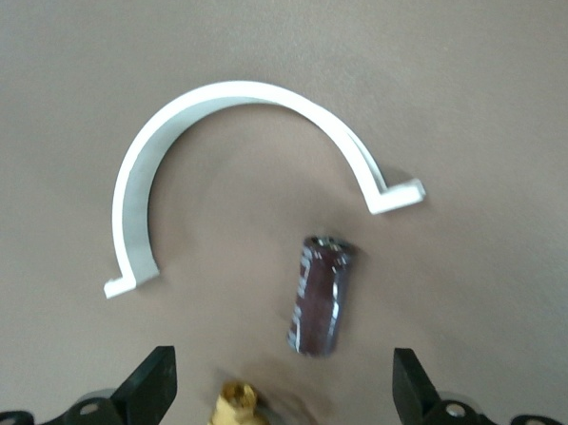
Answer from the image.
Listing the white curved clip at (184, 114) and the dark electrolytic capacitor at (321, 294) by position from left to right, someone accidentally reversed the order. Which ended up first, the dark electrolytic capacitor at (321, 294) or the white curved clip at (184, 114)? The dark electrolytic capacitor.
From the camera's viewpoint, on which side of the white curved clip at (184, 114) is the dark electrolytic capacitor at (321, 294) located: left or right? Right.
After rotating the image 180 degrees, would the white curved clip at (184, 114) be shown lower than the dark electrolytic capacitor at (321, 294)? Yes.
